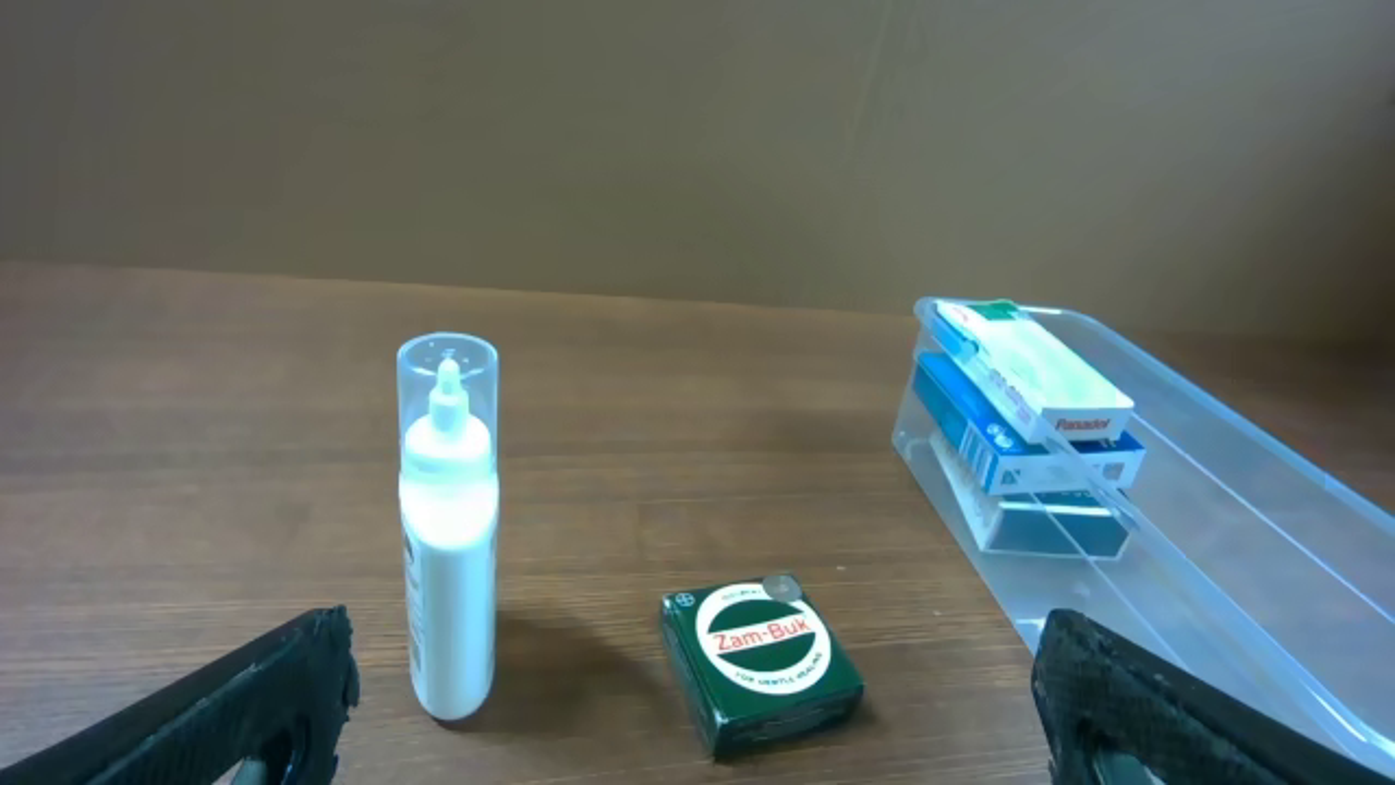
Can you tell whether the green Zam-Buk box at (761, 668) is broader than 110 millimetres? no
From the camera, how far is the capped white bottle at (445, 535) in mm? A rough figure will do. Write numbers in words. two hundred twelve millimetres
Tell me the distance between the camera and the green Zam-Buk box at (761, 668). Measure in mm. A rough figure will do. Write numbers in words. two hundred seventy-three millimetres
How long would a straight line from the green Zam-Buk box at (761, 668) to the capped white bottle at (445, 535) be in mm? A rough figure will do. Write numbers in words. one hundred thirty-three millimetres
